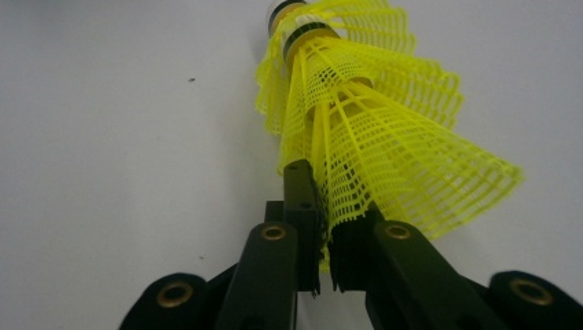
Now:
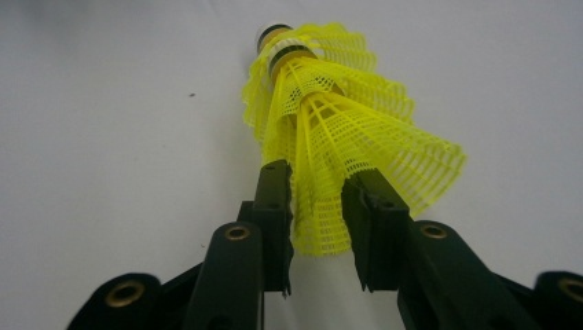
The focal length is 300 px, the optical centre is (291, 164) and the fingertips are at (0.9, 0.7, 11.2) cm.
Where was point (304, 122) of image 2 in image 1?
[323, 117]
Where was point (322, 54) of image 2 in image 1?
[345, 35]
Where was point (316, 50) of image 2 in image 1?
[339, 30]
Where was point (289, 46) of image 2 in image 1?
[309, 23]
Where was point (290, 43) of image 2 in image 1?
[311, 19]
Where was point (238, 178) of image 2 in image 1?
[249, 176]
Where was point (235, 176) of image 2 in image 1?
[246, 174]
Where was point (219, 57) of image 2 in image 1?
[225, 36]
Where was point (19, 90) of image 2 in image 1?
out of view
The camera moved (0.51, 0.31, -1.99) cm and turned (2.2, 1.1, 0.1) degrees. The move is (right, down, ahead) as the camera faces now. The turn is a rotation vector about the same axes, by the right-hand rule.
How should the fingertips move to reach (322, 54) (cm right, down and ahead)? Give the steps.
Same point in image 1: (345, 35)
Lens distortion: small
With the camera's turn undone = (345, 35) rotated by (-2.2, -1.1, -0.1) degrees = (338, 49)
Shift in x = 338 − 322 = 16 px
Pixels from centre = 338 − 291 = 47 px
Depth = (focal length × move right − pixels from centre × move ahead) ÷ shift = (300 × 0.51 − 47 × (-1.99)) ÷ 16 = (153 − (-93.53)) ÷ 16 = 246.53 ÷ 16 = 15.4 cm
Right of the camera = (x − centre x) × depth ÷ focal length = (322 − 291) × 15.4 ÷ 300 = 1.6 cm
Down from the camera = (y − centre y) × depth ÷ focal length = (54 − 164) × 15.4 ÷ 300 = -5.6 cm
From the fingertips = (right, down, depth) − fingertips = (1.6, -5.6, 15.4) − (0.9, 0.7, 11.2) = (0.7, -6.3, 4.2) cm
Between the fingers? no
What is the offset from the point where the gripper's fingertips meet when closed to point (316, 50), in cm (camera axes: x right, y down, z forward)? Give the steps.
Same point in image 1: (339, 30)
Lens distortion: small
With the camera's turn undone = (339, 30) rotated by (-2.2, -1.1, -0.1) degrees = (332, 44)
Shift in x = 332 − 316 = 16 px
Pixels from centre = 332 − 291 = 41 px
Depth = (focal length × move right − pixels from centre × move ahead) ÷ shift = (300 × 0.51 − 41 × (-1.99)) ÷ 16 = (153 − (-81.59)) ÷ 16 = 234.59 ÷ 16 = 14.7 cm
Right of the camera = (x − centre x) × depth ÷ focal length = (316 − 291) × 14.7 ÷ 300 = 1.2 cm
Down from the camera = (y − centre y) × depth ÷ focal length = (50 − 164) × 14.7 ÷ 300 = -5.6 cm
From the fingertips = (right, down, depth) − fingertips = (1.2, -5.6, 14.7) − (0.9, 0.7, 11.2) = (0.3, -6.3, 3.5) cm
Between the fingers? no
